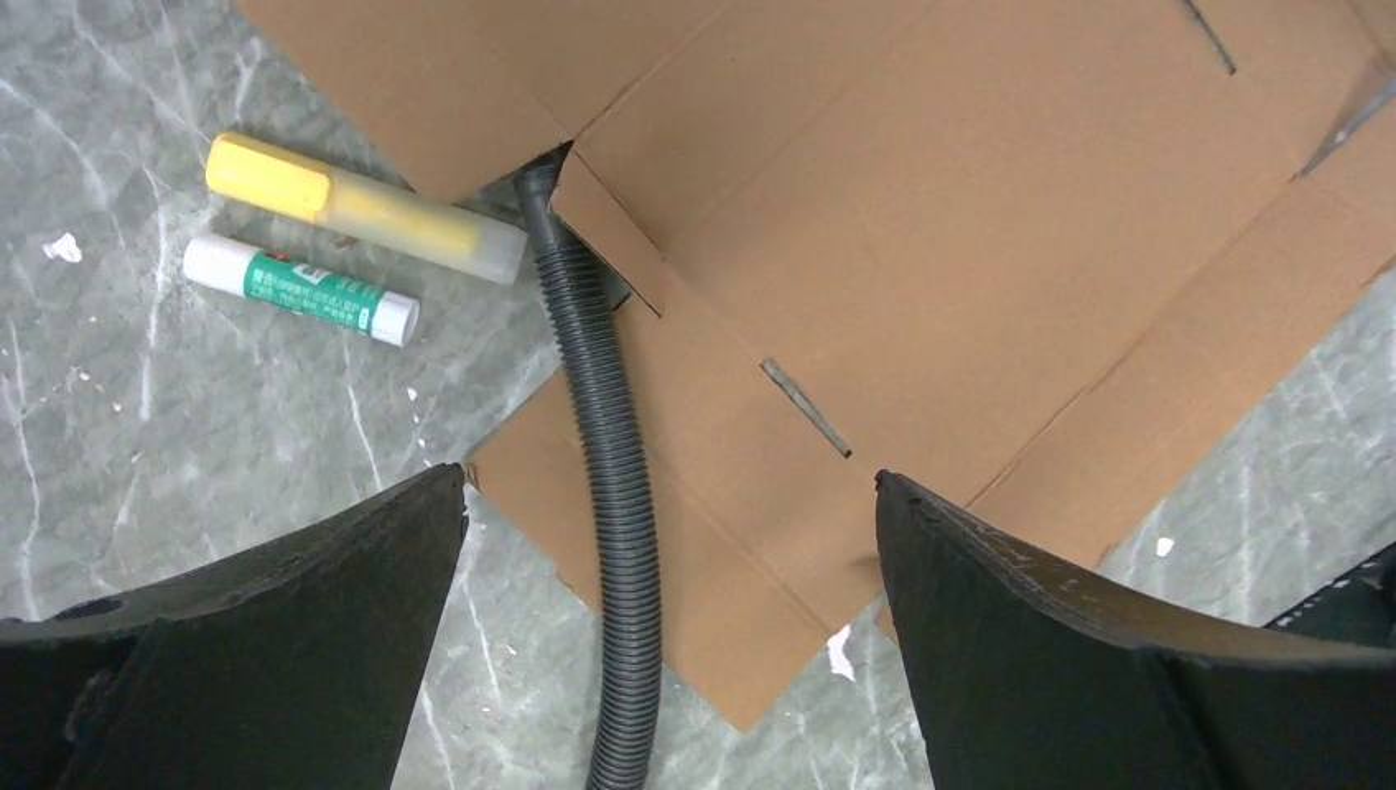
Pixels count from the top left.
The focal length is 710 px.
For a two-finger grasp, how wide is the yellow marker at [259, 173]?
22 mm or so.

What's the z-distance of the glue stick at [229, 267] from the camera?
Around 258 mm.

